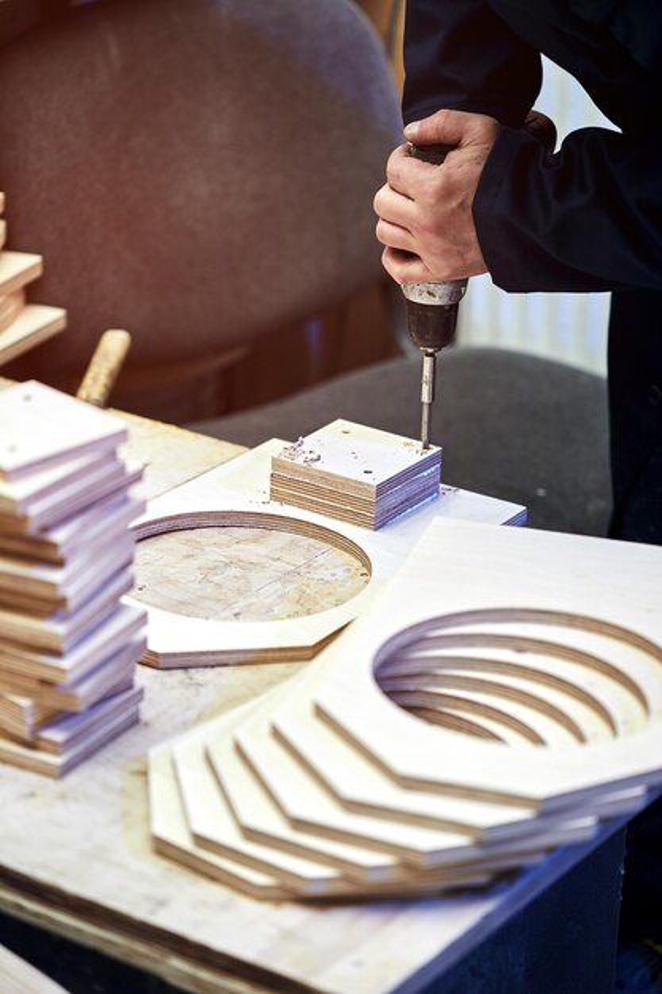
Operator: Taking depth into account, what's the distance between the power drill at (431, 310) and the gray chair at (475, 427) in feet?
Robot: 2 ft.
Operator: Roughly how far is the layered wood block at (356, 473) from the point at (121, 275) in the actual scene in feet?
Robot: 2 ft.
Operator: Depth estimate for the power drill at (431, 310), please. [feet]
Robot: 5 ft.
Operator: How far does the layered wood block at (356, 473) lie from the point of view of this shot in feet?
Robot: 5 ft.
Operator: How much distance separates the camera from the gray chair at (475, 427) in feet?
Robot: 7 ft.
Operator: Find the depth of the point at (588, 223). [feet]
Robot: 5 ft.
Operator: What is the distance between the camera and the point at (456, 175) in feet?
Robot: 5 ft.
